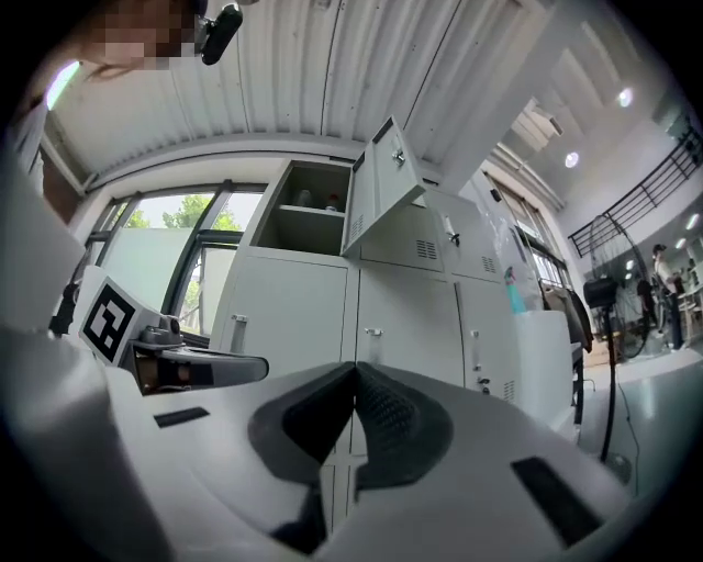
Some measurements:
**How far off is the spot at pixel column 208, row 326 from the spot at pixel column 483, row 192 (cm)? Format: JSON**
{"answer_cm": 336}

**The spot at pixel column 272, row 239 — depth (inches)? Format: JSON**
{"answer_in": 21}

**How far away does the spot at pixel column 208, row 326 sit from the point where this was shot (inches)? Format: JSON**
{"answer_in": 40}

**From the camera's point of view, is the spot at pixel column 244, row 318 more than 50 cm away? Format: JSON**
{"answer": false}

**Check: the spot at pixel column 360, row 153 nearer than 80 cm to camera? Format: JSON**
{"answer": false}

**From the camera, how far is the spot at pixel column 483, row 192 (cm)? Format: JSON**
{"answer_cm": 175}

